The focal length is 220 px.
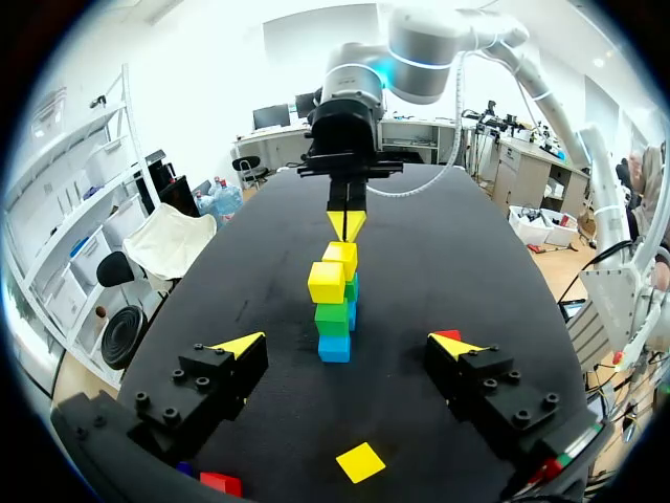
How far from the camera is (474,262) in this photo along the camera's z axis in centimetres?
32.6

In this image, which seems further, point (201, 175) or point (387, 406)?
point (201, 175)

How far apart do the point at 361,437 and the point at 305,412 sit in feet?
0.209

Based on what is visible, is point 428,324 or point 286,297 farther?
point 286,297

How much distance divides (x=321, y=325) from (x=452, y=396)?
6.15 inches

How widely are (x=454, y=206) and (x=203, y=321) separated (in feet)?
1.822

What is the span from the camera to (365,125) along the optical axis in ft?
0.678

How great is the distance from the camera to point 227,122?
219.4cm

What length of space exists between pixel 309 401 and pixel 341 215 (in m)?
0.212

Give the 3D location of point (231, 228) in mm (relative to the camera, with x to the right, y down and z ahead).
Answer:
(-270, -65, 475)

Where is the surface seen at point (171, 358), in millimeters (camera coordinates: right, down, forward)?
(-254, 149, 220)

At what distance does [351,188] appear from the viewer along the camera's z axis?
26.4 centimetres

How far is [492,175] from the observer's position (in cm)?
185.6

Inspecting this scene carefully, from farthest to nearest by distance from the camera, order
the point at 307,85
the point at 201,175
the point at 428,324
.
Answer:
the point at 307,85, the point at 201,175, the point at 428,324

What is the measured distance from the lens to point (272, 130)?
2.393 meters

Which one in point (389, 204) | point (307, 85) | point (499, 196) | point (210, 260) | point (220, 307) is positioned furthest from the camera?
point (307, 85)

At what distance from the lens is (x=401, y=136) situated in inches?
98.24

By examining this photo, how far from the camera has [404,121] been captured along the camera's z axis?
2022 mm

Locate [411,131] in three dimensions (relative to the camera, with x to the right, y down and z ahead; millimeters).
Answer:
(856, -1603, 2418)

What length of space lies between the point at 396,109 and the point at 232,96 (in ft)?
7.291

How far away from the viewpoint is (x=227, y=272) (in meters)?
0.357

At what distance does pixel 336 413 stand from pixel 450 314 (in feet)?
0.608

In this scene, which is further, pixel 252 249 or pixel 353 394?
pixel 252 249
